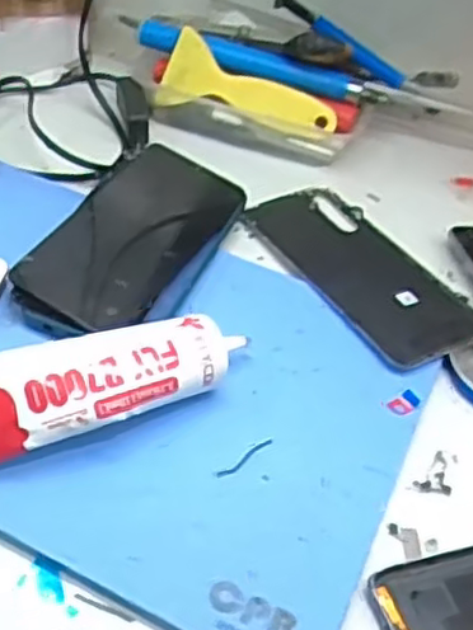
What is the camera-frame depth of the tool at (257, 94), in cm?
57.2
